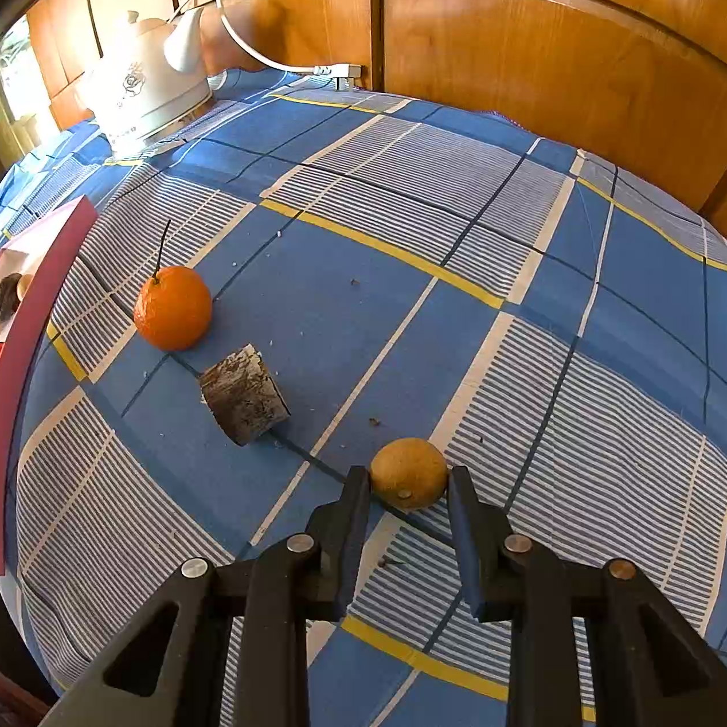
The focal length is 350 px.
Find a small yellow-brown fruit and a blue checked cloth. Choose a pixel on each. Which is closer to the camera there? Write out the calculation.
Small yellow-brown fruit: pixel (410, 466), depth ~ 11.5 cm
Blue checked cloth: pixel (530, 240), depth ~ 18.8 cm
Compare the depths: 11.5 < 18.8
Closer to the camera: small yellow-brown fruit
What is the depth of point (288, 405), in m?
0.144
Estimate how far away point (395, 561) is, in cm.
12.0
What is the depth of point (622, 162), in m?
0.252
